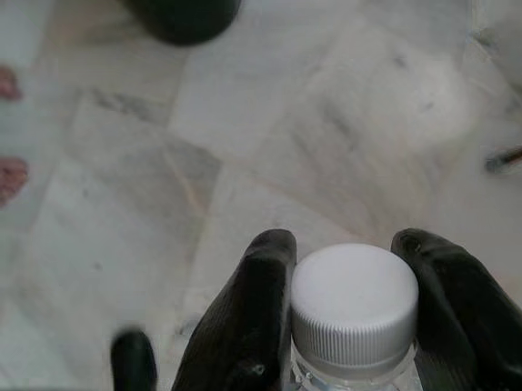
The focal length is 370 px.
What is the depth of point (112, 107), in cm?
78.1
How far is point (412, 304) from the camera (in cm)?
7.2
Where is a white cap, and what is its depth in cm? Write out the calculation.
Position in the image: (355, 291)
Opposite edges: (354, 244), (354, 378)
Size in pixels = 378 - 244 = 134 px
Real size ≈ 2.9 cm
Distance = focal length · real size / size in pixels = 370 · 2.9 / 134 = 8.0 cm
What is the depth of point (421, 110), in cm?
70.5
